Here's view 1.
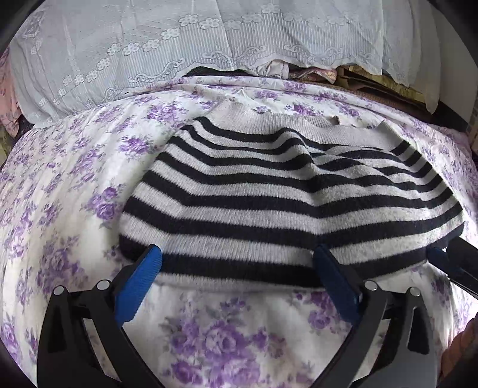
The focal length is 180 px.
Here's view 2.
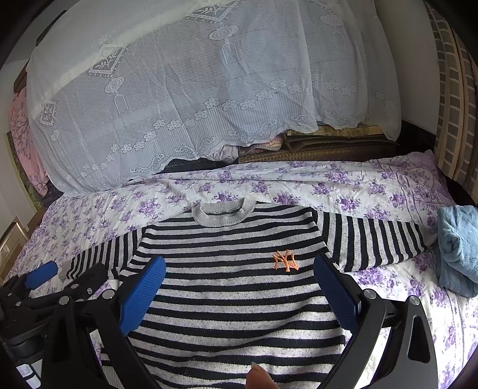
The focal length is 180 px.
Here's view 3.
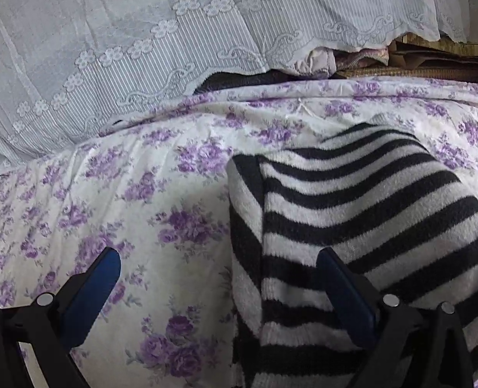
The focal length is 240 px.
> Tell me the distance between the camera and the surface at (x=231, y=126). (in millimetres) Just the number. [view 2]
593
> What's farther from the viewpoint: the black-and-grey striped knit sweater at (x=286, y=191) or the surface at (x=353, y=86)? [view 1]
surface at (x=353, y=86)
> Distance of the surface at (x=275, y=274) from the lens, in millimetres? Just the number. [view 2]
293
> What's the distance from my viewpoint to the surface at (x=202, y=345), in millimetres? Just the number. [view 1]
81
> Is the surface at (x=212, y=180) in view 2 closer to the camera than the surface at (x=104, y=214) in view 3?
no
